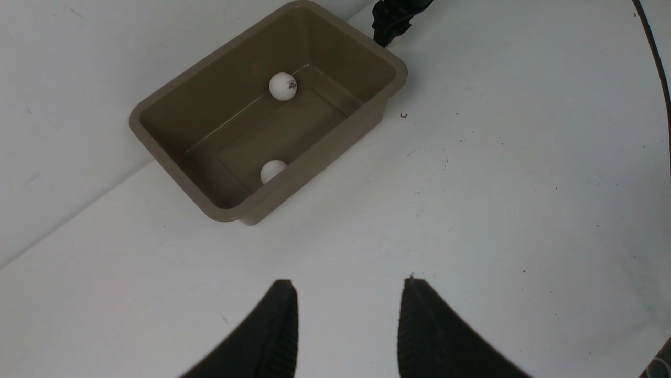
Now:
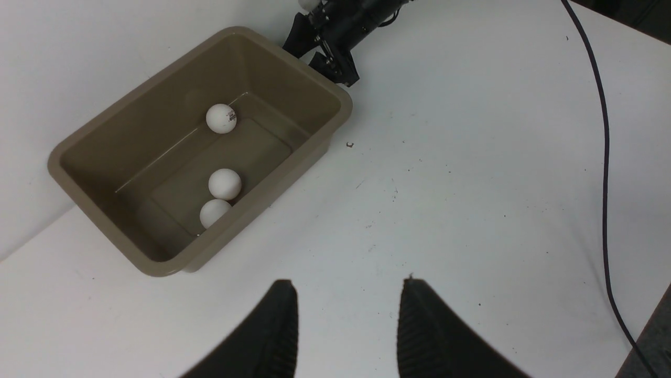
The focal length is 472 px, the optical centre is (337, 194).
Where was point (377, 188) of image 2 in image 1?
[427, 157]
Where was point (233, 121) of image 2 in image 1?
[293, 89]
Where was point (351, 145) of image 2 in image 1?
[405, 115]
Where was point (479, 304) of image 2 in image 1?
[522, 271]
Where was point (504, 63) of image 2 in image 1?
[566, 39]
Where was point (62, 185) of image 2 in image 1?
[142, 140]
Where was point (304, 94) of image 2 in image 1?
[361, 64]
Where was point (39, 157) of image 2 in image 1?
[122, 114]
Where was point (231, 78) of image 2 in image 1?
[294, 50]
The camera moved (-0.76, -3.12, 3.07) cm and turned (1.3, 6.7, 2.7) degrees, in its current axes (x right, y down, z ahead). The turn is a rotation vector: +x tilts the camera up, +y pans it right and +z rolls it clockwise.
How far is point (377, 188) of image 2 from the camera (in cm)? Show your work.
In image 1: (427, 157)
Lens distortion: small
Without the rotation = (427, 157) rotated by (-1.3, -6.7, -2.7) degrees = (369, 165)
Shift in y = 165 - 188 = -23 px
Pixels from centre = 165 - 194 = -29 px
Depth = (focal length * move down - pixels from centre * move ahead) / shift = (472 * (-3.12) - (-29) * 3.07) / (-23) = (-1472.64 - (-89.03)) / (-23) = -1383.61 / (-23) = 60.2 cm
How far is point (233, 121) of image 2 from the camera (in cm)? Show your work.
In image 1: (293, 89)
Lens distortion: small
Without the rotation = (293, 89) rotated by (-1.3, -6.7, -2.7) degrees = (232, 102)
Shift in y = 102 - 121 = -19 px
Pixels from centre = 102 - 194 = -92 px
Depth = (focal length * move down - pixels from centre * move ahead) / shift = (472 * (-3.12) - (-92) * 3.07) / (-19) = (-1472.64 - (-282.44)) / (-19) = -1190.2 / (-19) = 62.6 cm
